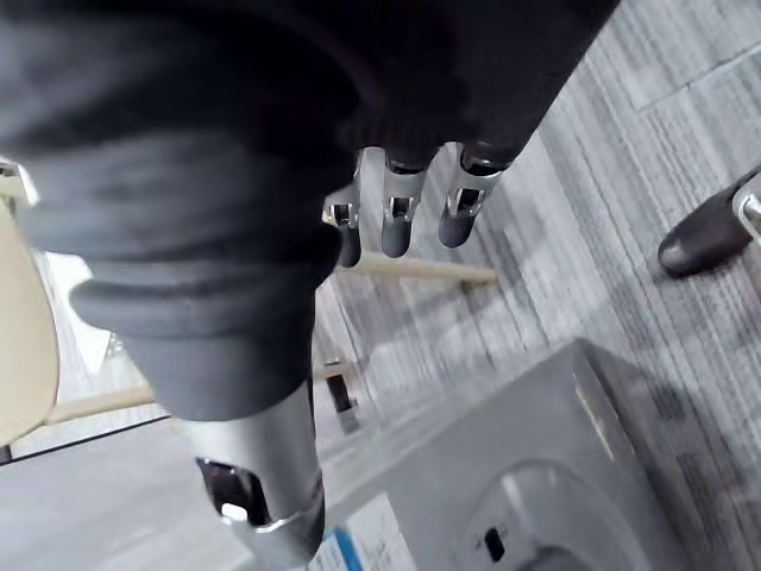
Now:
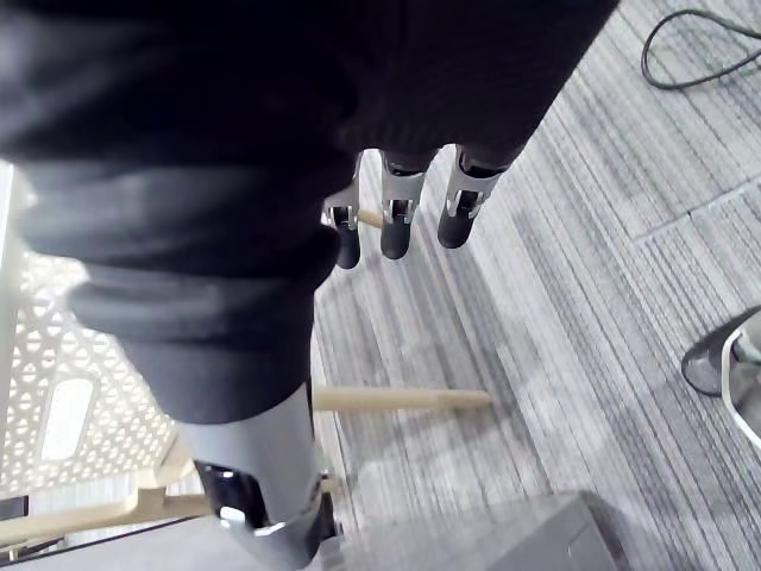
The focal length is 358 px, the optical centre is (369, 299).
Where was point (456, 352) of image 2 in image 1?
hidden
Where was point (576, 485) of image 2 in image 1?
[570, 335]
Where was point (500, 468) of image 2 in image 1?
[503, 331]
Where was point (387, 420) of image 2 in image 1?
[395, 307]
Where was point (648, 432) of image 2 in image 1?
[635, 283]
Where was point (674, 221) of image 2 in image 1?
[675, 93]
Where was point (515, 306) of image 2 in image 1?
[522, 186]
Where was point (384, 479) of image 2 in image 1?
[395, 357]
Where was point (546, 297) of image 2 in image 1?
[552, 175]
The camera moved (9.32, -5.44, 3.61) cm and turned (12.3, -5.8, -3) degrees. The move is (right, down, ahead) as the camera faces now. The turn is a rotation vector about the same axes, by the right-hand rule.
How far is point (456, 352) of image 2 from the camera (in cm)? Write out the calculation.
Match in image 1: hidden, so can't triangulate
Depth ≈ 61.6 cm
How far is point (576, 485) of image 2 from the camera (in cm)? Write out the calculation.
Match in image 1: (570, 335)
Lens distortion: small
Corrected for the turn = (570, 335) rotated by (-12.3, 5.8, 3) degrees = (628, 434)
Parallax in x = 628 - 576 = 52 px
Pixels from centre = 628 - 369 = 259 px
Depth = (focal length · move right - pixels from centre · move ahead) / parallax = (358 · 9.32 - 259 · 3.61) / 52 = (3336.56 - 934.99) / 52 = 2401.57 / 52 = 46.2 cm
